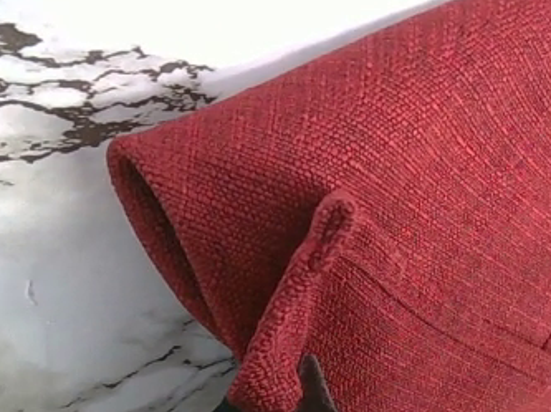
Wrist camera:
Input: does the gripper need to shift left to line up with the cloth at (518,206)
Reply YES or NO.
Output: NO
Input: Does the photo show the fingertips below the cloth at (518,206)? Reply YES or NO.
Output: YES
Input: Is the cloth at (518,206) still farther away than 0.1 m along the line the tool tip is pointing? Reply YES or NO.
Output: NO
